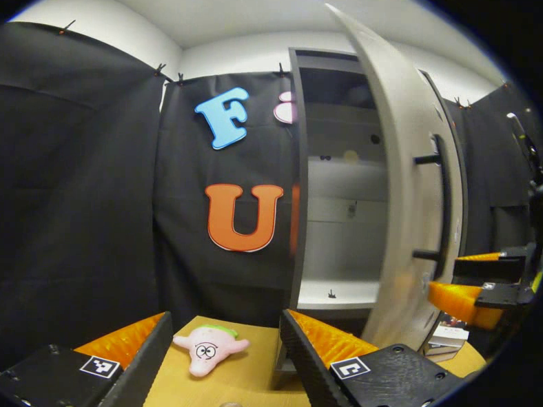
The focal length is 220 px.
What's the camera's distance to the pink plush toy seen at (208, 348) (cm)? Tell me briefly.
Around 47.4 cm.
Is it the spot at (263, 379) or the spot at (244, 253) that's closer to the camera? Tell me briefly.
the spot at (263, 379)
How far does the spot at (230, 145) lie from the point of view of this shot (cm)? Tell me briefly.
94.8 cm.
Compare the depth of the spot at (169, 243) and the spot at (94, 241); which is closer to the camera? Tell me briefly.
The spot at (94, 241) is nearer the lens.
